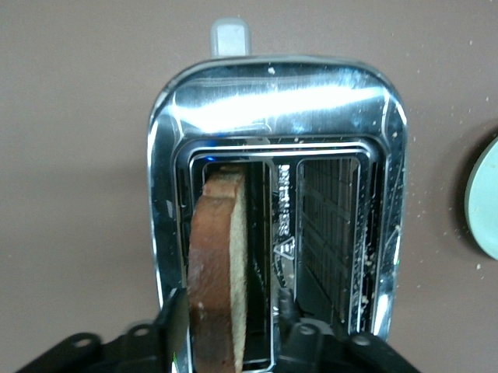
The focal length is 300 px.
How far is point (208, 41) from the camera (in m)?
0.312
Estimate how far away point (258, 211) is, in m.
0.177
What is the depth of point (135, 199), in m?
0.340
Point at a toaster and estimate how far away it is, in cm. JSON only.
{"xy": [313, 126], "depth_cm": 16.1}
